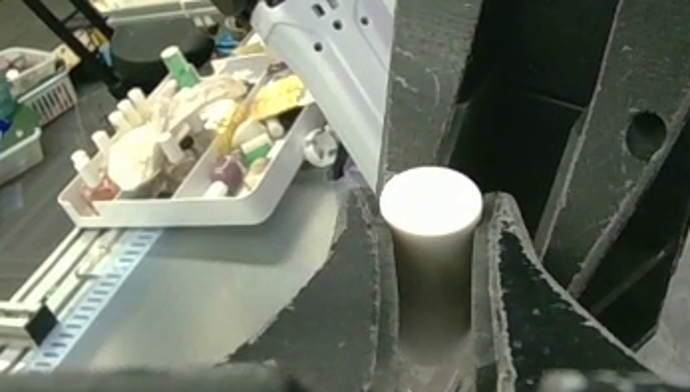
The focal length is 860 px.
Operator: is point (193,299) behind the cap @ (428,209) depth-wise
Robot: Yes.
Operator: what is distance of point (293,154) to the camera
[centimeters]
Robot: Close to 90.1 cm.
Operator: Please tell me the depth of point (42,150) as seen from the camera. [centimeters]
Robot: Estimated at 302.4 cm.
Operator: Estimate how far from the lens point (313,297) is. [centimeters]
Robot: Close to 10.0 cm.
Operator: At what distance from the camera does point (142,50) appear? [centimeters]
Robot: 165.5 cm or so.
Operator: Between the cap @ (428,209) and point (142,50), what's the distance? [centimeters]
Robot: Roughly 159.8 cm.
